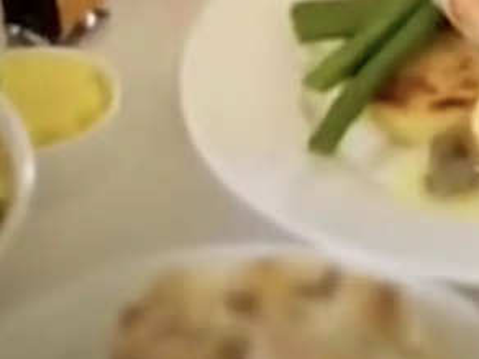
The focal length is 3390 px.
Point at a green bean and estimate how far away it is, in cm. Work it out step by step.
Location: (376, 76)
Edge pixels: (312, 149), (433, 4)
Size in the image = sqrt((433 - 312)^2 + (149 - 4)^2) = 189 px
Physical size: about 5.3 cm
Depth = focal length * physical size / size in the image = 3390 * 5.3 / 189 = 95.1 cm
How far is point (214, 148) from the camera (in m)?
0.934
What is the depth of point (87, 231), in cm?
92.6
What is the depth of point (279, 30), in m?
0.999
